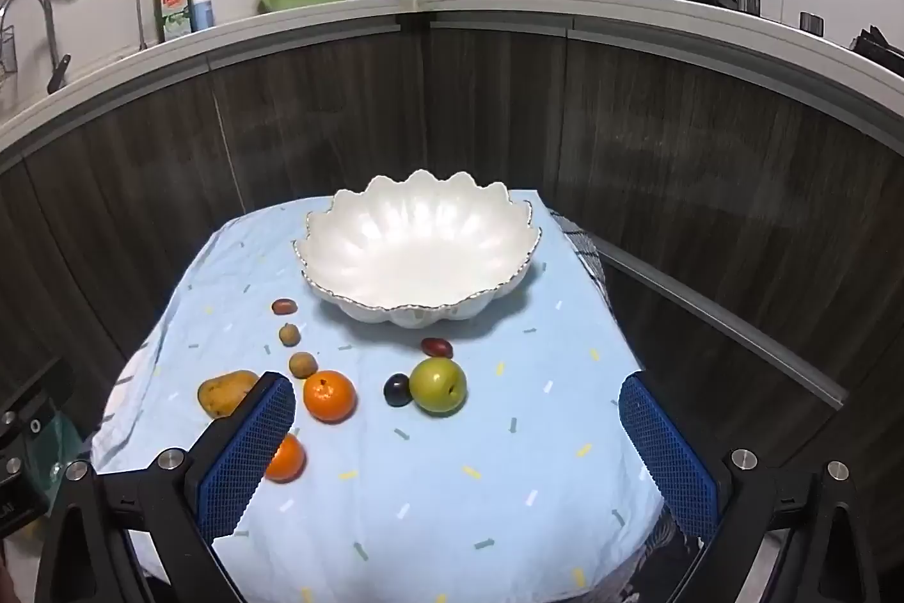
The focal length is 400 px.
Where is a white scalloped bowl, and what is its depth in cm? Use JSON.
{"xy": [420, 249], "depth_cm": 52.0}
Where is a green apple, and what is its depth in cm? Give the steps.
Location: (437, 385)
Edge pixels: (409, 385), (466, 385)
Apparent size = 466 − 409 = 57 px
Actual size ≈ 4.7 cm
Depth = focal length × actual size / apparent size = 400 × 4.7 / 57 = 33.0 cm
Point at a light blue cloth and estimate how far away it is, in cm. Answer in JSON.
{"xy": [505, 504], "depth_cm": 25.3}
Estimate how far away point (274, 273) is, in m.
0.49
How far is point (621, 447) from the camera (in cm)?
28.1
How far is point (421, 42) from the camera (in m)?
0.76
